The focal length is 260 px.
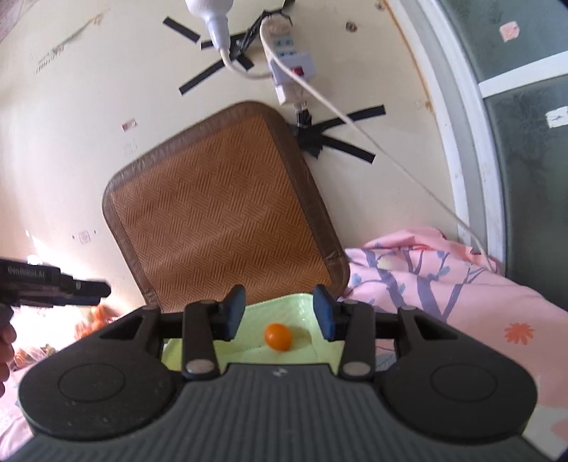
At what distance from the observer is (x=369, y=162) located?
42.2 cm

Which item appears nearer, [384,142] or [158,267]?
[384,142]

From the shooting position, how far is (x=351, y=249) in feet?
1.388

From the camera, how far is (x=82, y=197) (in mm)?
453

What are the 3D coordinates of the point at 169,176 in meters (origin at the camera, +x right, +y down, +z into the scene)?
(-0.184, -0.088, 0.420)

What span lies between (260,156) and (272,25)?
21.7 centimetres

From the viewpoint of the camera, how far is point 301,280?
42.3 centimetres

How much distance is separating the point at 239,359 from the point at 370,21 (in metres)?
0.598

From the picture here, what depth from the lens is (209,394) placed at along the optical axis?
47mm

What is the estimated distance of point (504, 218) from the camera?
0.985 feet

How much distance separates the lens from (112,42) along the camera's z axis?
0.386 m

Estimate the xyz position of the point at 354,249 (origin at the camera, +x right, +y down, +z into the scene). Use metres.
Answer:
(0.126, 0.036, 0.420)

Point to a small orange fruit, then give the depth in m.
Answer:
(278, 337), 0.283 m

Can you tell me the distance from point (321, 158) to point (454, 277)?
0.907 feet

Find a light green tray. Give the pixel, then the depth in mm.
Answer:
(302, 302), 294 mm

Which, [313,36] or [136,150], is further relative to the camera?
[136,150]

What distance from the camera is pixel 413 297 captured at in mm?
292

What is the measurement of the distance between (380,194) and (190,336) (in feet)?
1.388

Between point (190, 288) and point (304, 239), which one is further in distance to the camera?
point (190, 288)
